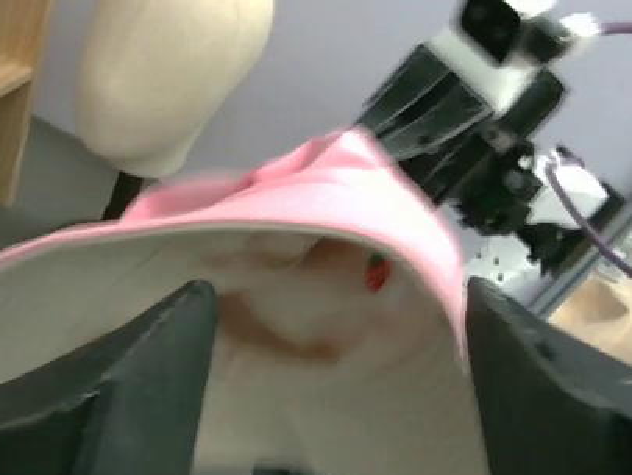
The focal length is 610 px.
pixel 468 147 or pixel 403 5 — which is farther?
pixel 403 5

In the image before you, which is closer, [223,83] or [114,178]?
[223,83]

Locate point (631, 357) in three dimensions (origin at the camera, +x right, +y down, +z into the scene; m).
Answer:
(0.523, 0.198, 0.999)

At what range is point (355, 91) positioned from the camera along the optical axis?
0.863m

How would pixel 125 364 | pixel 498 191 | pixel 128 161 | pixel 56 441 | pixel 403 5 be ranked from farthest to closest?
1. pixel 403 5
2. pixel 128 161
3. pixel 498 191
4. pixel 125 364
5. pixel 56 441

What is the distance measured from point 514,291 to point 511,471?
0.607 m

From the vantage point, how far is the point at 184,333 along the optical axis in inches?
4.83

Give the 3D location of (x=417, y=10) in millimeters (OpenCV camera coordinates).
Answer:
(133, -298, 784)

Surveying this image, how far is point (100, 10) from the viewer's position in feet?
1.719

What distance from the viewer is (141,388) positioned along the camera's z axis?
9.7 centimetres

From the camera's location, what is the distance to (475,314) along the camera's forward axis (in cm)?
13.3

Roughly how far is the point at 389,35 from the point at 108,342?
777 mm

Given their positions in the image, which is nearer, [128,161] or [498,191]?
[498,191]

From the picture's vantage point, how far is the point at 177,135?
586mm

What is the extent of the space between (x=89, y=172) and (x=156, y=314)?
0.868 metres

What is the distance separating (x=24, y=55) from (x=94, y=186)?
0.859 feet

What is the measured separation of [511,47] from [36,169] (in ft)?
2.483

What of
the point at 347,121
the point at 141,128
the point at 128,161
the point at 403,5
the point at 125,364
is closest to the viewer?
the point at 125,364

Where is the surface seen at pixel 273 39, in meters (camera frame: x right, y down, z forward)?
(-0.059, -0.278, 0.850)

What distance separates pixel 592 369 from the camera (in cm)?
8.7

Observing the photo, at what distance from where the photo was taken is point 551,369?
87 mm

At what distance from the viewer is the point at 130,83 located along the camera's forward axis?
0.524 metres

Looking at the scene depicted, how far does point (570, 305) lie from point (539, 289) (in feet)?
0.562
